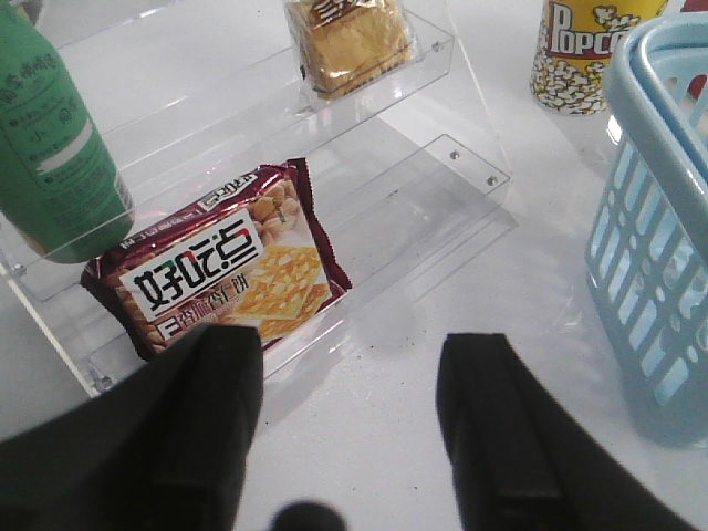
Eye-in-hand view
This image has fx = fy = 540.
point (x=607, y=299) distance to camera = 39.1 cm
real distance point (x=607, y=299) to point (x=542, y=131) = 21.4 cm
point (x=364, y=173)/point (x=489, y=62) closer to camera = point (x=364, y=173)
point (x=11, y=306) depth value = 43.6 cm
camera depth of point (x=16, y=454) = 7.0 cm
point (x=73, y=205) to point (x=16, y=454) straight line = 25.8 cm
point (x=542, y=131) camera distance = 54.3 cm
